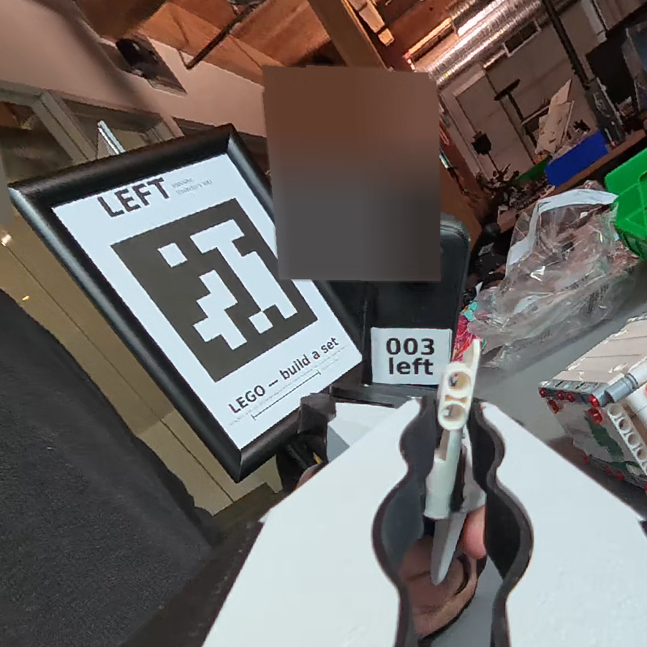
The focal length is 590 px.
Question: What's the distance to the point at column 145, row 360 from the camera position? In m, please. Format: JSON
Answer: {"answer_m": 0.604}

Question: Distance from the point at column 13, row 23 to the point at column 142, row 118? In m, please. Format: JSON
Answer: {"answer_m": 0.692}

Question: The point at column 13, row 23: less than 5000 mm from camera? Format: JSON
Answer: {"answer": true}

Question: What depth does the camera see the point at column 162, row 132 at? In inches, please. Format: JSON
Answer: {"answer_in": 173.4}

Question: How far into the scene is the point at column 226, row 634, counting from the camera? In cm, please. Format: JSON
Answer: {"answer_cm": 7.3}

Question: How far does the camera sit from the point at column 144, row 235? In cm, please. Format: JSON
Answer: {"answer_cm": 65.3}

